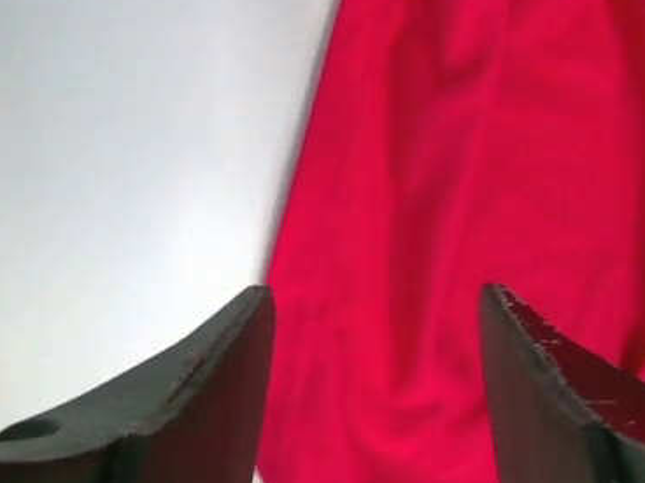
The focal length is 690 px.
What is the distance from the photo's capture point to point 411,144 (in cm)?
25.5

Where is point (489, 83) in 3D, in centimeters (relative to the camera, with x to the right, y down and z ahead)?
(6.4, -6.1, 25.3)

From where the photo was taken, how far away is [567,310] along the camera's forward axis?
0.967 ft

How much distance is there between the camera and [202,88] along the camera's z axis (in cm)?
23.5

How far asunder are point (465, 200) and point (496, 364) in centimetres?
15.5

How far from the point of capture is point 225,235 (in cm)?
25.5

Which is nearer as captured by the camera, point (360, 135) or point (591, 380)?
point (591, 380)

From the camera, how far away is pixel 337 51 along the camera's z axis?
0.238 metres

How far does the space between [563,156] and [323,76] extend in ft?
0.346

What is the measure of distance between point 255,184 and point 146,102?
47mm

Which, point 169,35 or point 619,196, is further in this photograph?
point 619,196

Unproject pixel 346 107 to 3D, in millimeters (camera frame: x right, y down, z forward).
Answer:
(9, -49, 246)

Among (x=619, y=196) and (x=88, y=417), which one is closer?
(x=88, y=417)

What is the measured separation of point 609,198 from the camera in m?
0.280

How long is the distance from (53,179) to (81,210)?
1.4 cm

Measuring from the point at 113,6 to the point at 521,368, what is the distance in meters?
0.182

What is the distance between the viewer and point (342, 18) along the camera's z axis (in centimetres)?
23.5

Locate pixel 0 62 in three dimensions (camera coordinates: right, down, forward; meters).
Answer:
(-0.101, -0.057, 0.220)

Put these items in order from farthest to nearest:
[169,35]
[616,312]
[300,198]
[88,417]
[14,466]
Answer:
[616,312] > [300,198] > [169,35] > [88,417] > [14,466]

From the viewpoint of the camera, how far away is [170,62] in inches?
9.03

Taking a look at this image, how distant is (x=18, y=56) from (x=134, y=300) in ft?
0.303

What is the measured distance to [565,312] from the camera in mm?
295

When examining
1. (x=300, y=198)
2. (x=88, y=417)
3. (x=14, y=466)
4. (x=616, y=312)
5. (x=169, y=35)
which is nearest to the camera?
(x=14, y=466)
